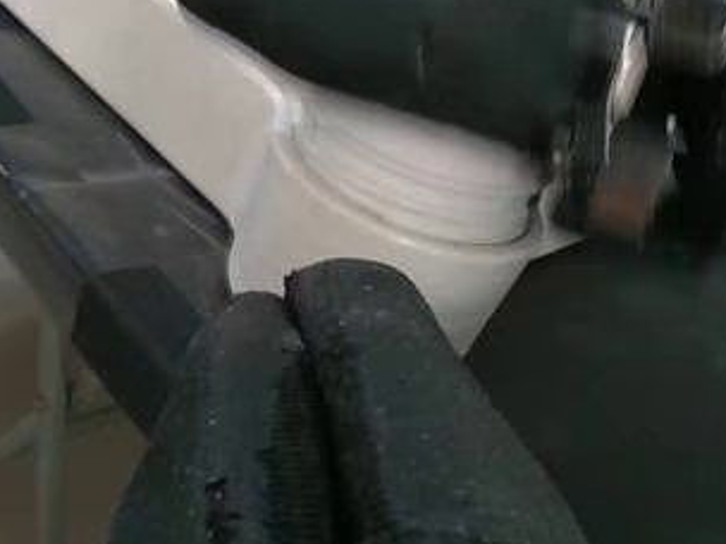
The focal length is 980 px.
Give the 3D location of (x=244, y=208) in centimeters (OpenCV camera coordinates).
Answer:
(-2.4, -1.2, 19.2)

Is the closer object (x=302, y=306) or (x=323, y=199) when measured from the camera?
(x=302, y=306)

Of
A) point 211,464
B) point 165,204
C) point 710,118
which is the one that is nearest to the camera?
point 211,464

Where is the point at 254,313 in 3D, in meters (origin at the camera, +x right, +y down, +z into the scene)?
(-0.010, 0.004, 0.085)

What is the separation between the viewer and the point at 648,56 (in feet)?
0.468

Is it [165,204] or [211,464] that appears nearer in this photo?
[211,464]

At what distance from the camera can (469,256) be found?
6.88 inches

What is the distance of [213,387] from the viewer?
0.074 m

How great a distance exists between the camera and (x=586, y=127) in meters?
0.143

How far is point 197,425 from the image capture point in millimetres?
70

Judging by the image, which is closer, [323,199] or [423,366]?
[423,366]

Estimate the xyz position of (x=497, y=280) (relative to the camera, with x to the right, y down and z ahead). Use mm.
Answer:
(24, 1, 186)

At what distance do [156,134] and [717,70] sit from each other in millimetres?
157

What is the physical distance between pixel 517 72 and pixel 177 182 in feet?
0.454

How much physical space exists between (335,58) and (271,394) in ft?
0.260

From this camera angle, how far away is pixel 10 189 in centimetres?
23.1

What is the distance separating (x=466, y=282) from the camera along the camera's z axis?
18.0 cm

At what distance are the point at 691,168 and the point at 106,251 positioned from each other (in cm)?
13.4

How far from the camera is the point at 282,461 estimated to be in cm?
6.8

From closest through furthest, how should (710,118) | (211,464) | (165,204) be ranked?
(211,464) < (710,118) < (165,204)

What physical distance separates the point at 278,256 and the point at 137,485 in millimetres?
110

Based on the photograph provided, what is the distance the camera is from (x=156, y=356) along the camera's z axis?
8.02 inches
